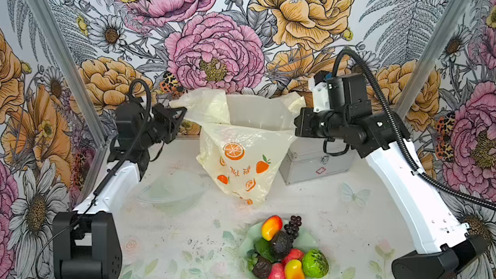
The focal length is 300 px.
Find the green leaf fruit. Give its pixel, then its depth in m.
(263, 247), 0.864 m
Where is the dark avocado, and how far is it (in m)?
(282, 242), 0.830 m
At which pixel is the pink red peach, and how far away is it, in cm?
(276, 276), 81.4 cm
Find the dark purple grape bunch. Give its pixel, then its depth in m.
(292, 228), 0.903 m
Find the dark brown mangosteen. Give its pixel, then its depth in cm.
(262, 268), 80.8 cm
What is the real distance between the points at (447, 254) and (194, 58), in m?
0.89
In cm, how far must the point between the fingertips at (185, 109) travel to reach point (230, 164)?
20.8
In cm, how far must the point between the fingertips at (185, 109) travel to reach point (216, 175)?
21.5
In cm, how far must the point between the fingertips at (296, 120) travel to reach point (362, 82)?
24.0
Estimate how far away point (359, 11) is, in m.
0.92
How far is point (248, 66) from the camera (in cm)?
104.7
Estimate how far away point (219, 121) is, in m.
0.85
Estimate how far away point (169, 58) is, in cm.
102.2
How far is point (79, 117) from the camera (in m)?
1.13
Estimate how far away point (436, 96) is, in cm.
99.2
